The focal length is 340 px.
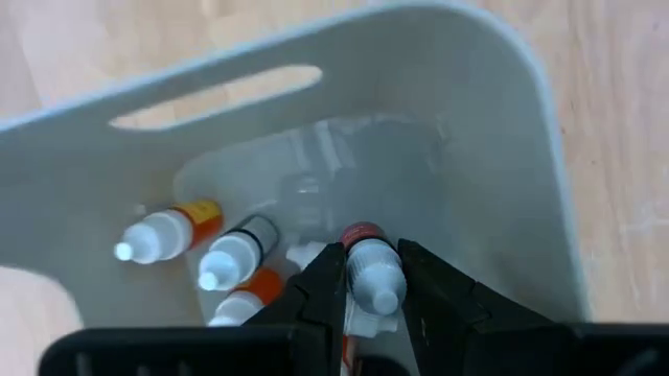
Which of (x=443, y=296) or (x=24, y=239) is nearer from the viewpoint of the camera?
(x=443, y=296)

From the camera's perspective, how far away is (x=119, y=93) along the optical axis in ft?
0.23

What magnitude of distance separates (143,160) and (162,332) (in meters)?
0.10

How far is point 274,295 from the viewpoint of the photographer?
129 millimetres

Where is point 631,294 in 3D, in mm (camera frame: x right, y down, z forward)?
(111, 39, 126)

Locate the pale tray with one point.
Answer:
(470, 125)

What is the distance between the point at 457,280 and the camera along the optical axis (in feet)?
0.25

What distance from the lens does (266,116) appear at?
12.5 cm

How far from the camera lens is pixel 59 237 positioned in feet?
0.32

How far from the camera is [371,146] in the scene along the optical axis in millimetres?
131

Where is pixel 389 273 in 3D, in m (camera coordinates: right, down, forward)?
(0.013, 0.021, 0.087)

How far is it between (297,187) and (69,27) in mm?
122

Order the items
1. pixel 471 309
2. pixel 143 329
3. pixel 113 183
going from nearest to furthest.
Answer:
pixel 143 329 → pixel 471 309 → pixel 113 183

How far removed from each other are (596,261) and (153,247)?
0.519 ft

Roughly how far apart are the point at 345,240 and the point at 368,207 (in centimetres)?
2.6

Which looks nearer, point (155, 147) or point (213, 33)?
point (155, 147)

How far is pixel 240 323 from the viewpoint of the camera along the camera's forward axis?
0.357 feet

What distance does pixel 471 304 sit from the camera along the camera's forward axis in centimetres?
6.5

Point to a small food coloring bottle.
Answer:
(373,276)
